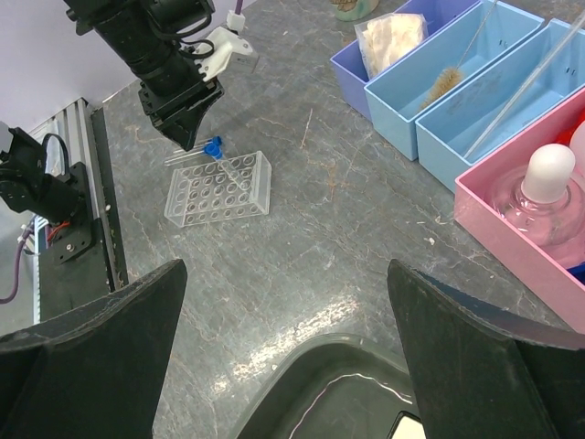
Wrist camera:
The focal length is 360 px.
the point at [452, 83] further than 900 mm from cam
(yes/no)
no

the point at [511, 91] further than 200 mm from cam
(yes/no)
yes

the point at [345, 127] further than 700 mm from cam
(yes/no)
no

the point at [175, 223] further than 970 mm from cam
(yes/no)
no

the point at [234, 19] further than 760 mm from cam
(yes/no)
no

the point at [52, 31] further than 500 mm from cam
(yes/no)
yes

